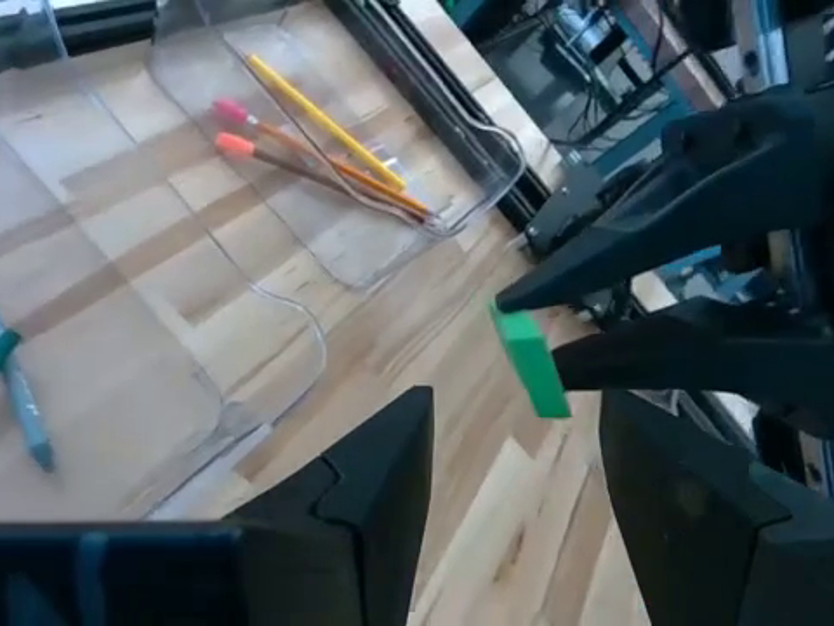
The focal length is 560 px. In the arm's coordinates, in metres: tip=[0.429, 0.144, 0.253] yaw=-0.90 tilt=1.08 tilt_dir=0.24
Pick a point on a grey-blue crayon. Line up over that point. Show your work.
Grey-blue crayon: at (25, 409)
Spot straight below the gripper: (174, 580)
Error right in the image ≈ -0.090 m
Error up in the image ≈ 0.067 m
Image right, in the arm's axes = (cos(yaw), sin(yaw)) = (cos(-0.90), sin(-0.90)) = (0.622, -0.783)
Image up, in the arm's axes = (-sin(yaw), cos(yaw)) = (0.783, 0.622)
Move = error right × image right + error up × image up = -0.090 × (0.622, -0.783) + 0.067 × (0.783, 0.622) = (-0.004, 0.112) m
Target = tip + move = (0.429, 0.144) + (-0.004, 0.112) = (0.425, 0.256) m
Distance to move = √((-0.004)² + 0.112²) = 0.112 m
Lined up already (within 0.02 m)? 0.112 ≥ 0.02, so no
